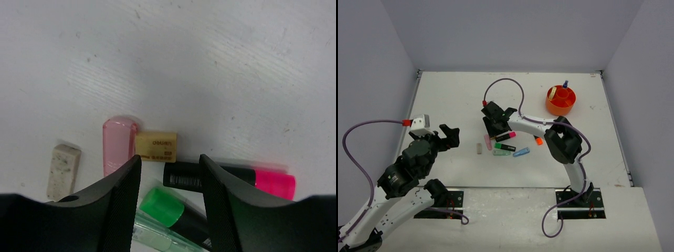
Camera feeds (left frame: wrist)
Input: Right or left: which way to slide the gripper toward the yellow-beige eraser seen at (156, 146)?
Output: left
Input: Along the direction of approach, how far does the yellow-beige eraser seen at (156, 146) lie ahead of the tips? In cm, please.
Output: 1.1 centimeters
